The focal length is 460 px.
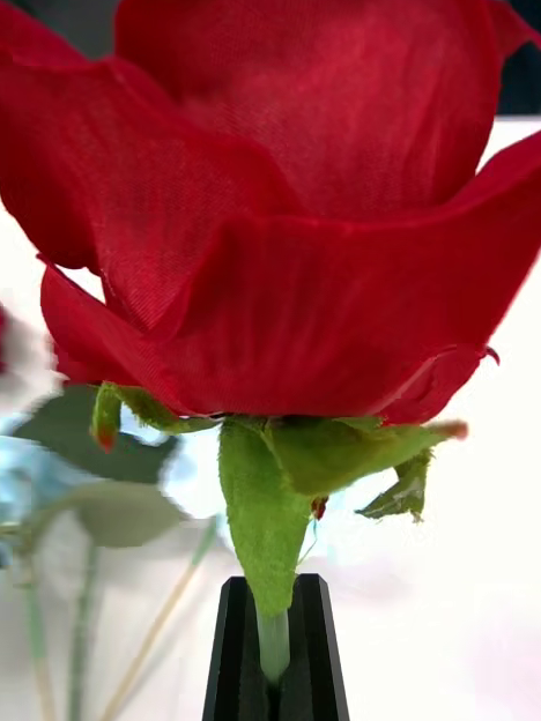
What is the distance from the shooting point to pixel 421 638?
25.2cm

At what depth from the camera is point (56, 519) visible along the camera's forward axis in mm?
337

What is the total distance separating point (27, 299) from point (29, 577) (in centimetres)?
23.1

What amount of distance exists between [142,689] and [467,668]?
0.199m

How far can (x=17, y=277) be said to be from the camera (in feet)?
1.362

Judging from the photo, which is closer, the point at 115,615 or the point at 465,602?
the point at 465,602

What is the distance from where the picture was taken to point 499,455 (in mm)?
266

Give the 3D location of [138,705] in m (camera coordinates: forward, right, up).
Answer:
(0.285, -0.085, -0.221)

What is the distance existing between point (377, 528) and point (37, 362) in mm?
301

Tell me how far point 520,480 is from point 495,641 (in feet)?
0.288

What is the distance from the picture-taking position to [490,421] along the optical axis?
27.3cm

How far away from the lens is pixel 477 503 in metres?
0.263

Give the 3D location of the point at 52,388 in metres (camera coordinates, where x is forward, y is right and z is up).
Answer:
(0.369, -0.179, -0.023)

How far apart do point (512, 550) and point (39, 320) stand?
391 mm

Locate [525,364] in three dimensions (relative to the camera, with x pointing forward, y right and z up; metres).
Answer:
(0.275, 0.155, -0.002)

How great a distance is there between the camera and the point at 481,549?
0.256m

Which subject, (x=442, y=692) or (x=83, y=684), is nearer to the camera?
(x=442, y=692)

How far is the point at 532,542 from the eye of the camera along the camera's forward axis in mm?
250

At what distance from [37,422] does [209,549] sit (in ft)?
0.488

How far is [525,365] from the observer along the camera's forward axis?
0.903ft
